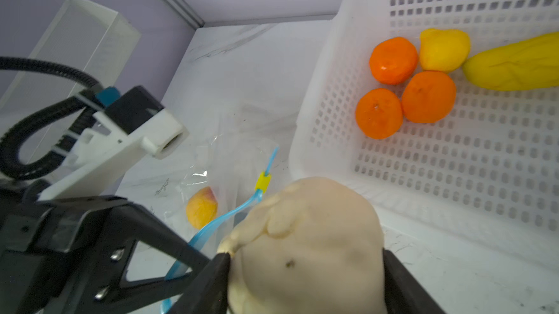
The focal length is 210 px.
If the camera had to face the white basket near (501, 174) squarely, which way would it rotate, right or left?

Right

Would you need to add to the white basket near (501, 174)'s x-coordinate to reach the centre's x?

No

